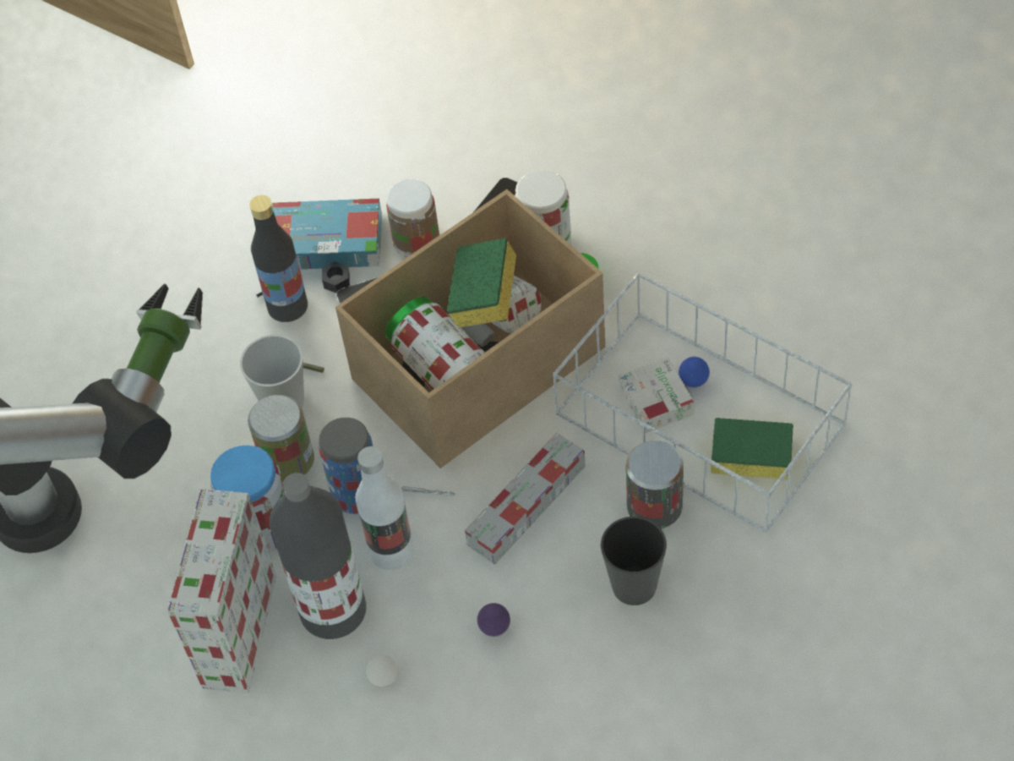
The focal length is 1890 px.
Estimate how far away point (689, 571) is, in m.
2.462
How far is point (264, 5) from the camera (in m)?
3.106
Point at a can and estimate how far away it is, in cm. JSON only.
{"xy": [282, 434], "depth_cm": 249.2}
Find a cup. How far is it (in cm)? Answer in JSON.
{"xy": [274, 368], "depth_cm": 264.2}
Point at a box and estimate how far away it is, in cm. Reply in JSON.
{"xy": [333, 231], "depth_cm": 277.6}
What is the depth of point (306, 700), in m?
2.392
